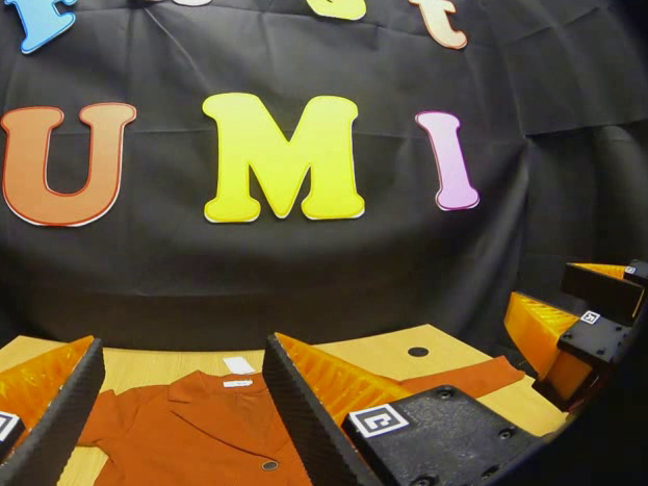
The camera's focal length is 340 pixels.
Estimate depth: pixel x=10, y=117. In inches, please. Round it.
16
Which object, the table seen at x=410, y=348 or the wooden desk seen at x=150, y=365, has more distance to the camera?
table
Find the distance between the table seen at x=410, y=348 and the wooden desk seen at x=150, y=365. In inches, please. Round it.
24
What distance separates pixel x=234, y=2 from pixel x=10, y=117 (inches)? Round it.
24
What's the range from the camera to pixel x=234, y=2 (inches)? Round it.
22
